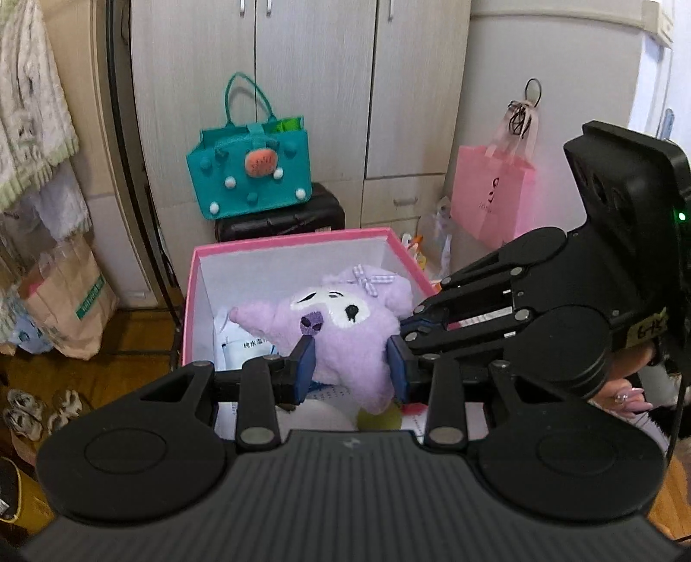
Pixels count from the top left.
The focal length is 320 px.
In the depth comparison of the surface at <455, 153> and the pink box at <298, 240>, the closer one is the pink box at <298, 240>.
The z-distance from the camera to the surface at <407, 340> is 172 millimeters.
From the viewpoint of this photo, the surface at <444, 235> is 1171 millimeters away.
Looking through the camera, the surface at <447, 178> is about 1188 millimeters away.
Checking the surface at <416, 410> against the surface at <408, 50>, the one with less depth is the surface at <416, 410>.
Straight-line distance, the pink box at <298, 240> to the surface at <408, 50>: 869 millimeters.
